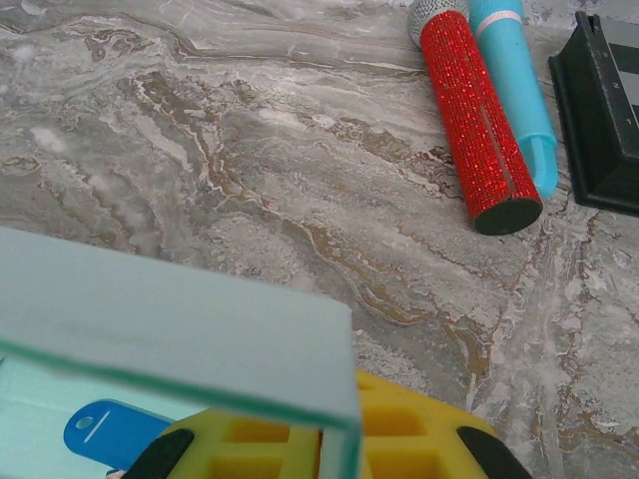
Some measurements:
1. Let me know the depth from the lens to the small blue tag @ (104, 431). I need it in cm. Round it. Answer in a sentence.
Its depth is about 16 cm.
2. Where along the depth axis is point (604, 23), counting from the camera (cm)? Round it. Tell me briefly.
Roughly 31 cm.
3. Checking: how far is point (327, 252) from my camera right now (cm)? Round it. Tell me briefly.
22 cm or so.
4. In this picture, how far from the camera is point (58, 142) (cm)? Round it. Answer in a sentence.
The depth is 26 cm.
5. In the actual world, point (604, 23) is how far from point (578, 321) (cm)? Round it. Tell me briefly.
roughly 26 cm
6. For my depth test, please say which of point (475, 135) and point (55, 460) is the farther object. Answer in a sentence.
That's point (475, 135).
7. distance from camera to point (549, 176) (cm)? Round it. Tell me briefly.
24 cm from the camera.
